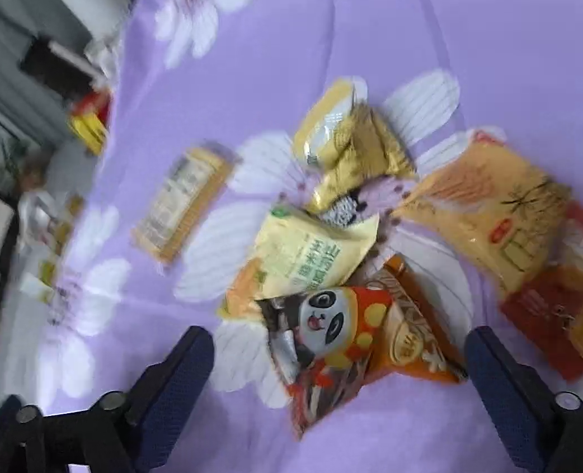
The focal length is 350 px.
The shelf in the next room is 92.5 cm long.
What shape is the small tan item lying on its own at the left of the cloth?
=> A rounded rectangle
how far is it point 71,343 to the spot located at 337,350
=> Approx. 30.4cm.
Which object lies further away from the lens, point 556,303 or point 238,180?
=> Point 238,180.
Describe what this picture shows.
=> Several colourful wrappers and packets lie on a purple cloth with white flowers, with dark gripper fingers at the bottom edge.
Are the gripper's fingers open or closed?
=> Open
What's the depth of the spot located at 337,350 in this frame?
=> Approx. 13.4cm.
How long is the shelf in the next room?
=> 92.5 cm
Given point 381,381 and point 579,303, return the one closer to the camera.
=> Point 579,303.
